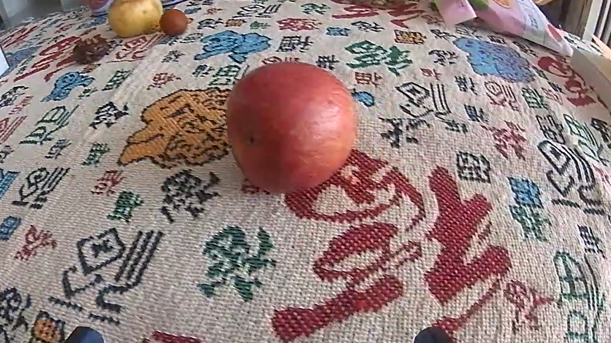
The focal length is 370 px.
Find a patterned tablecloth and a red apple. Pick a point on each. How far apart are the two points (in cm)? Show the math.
Patterned tablecloth: at (370, 268), depth ≈ 16.4 cm
Red apple: at (291, 125), depth ≈ 14.8 cm
Gap across the image ≈ 7.2 cm
Depth gap = 16.4 − 14.8 = 1.6 cm
Total distance = √(gap across the image² + depth gap²) = √(7.2² + 1.6²) = 7.4 cm
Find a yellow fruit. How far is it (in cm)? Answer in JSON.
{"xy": [136, 11], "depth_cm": 34.6}
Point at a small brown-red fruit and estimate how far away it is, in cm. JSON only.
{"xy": [172, 22], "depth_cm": 34.3}
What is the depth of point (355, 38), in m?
0.318
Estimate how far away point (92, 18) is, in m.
0.482
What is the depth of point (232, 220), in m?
0.188
